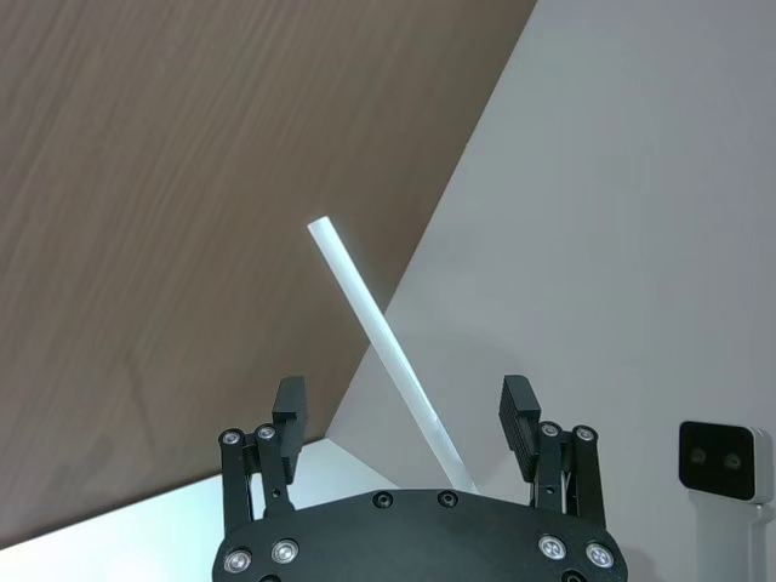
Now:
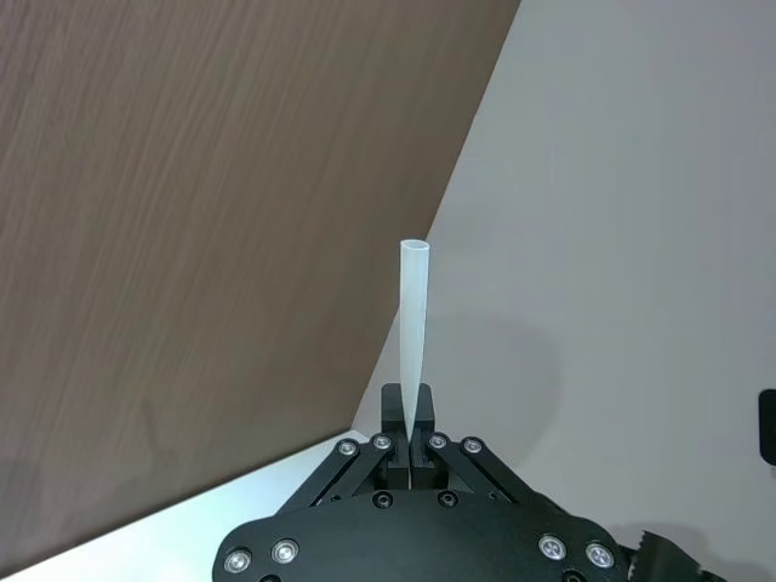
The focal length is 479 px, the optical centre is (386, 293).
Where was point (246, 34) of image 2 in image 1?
[262, 59]
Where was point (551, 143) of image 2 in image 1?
[537, 175]
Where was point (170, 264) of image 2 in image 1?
[172, 263]
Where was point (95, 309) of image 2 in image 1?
[100, 300]
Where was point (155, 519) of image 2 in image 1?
[134, 504]
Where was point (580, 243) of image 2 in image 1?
[557, 271]
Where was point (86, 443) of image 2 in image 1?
[78, 424]
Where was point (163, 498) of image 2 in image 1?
[142, 485]
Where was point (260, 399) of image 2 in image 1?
[243, 397]
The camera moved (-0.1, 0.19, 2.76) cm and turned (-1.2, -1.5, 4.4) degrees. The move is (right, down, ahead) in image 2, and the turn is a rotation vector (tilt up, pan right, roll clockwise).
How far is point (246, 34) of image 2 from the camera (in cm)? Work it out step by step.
Match in image 1: (262, 59)
Lens distortion: small
Corrected for the turn = (262, 59) rotated by (1.2, 1.5, -4.4) degrees = (256, 58)
Parallax in y = 58 - 34 = 24 px
Pixels from centre = 58 - 293 = -235 px
Depth = (focal length * move down - pixels from centre * move ahead) / parallax = (479 * 0.19 - (-235) * 2.76) / 24 = (91.01 - (-648.6)) / 24 = 739.61 / 24 = 30.8 cm
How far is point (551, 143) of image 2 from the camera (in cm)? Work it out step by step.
Match in image 1: (537, 175)
Lens distortion: small
Corrected for the turn = (537, 175) rotated by (1.2, 1.5, -4.4) degrees = (542, 151)
Parallax in x = 542 - 551 = -9 px, too small to triangulate
Depth ~ 55.4 cm
